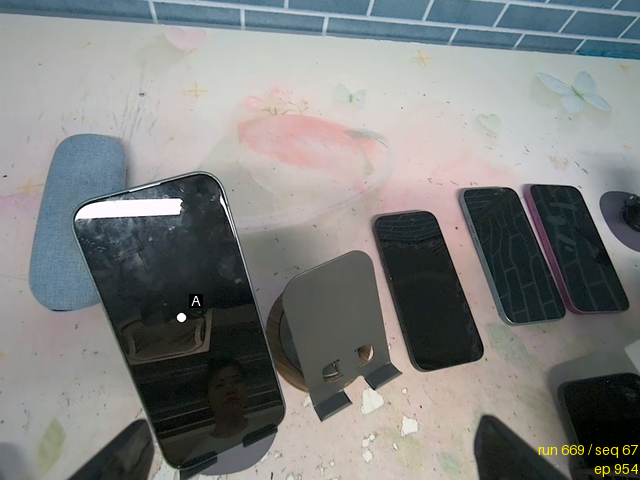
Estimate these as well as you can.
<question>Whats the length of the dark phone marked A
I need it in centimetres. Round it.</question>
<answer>14 centimetres</answer>
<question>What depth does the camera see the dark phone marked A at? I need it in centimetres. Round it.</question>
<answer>17 centimetres</answer>
